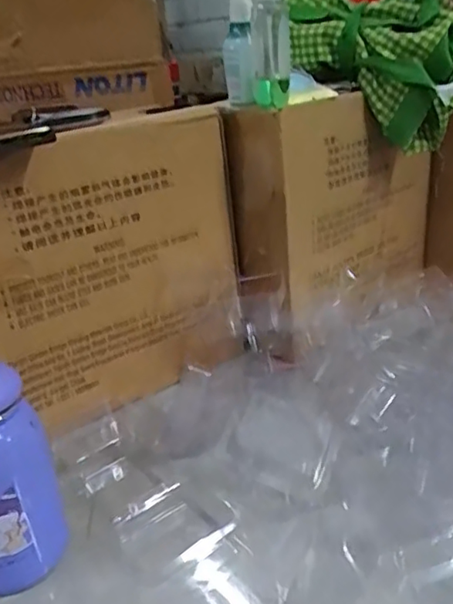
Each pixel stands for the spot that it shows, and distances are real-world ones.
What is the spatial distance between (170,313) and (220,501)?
0.699 ft

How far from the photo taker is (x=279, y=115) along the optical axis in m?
0.562

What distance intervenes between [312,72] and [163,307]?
307 mm

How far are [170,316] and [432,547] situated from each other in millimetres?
330

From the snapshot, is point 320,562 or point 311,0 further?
point 311,0

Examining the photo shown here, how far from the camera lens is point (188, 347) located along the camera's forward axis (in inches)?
25.03

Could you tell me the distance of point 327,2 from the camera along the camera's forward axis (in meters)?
0.662

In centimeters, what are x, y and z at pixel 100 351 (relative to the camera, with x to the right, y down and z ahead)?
(-12.3, 4.9, 59.0)

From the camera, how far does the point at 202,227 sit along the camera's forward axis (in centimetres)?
61.5

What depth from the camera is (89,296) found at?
1.865 ft

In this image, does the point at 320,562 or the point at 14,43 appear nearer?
the point at 320,562

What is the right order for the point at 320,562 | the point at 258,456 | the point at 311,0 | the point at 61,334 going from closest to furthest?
1. the point at 320,562
2. the point at 258,456
3. the point at 61,334
4. the point at 311,0

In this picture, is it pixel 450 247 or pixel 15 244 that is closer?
pixel 15 244

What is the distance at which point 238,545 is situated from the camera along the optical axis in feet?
1.401

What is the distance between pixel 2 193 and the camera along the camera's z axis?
1.634 feet

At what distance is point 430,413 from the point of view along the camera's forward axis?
0.523 metres

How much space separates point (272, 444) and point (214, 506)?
0.250 ft

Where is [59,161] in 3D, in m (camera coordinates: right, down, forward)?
(-0.141, -0.119, 0.510)

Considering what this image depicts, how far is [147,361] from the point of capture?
2.030 ft

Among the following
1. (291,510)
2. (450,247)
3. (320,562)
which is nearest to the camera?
(320,562)

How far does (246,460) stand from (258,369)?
107 millimetres

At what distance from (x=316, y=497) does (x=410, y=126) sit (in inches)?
15.68

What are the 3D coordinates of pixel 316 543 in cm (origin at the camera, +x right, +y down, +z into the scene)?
(6.5, 17.5, 43.0)
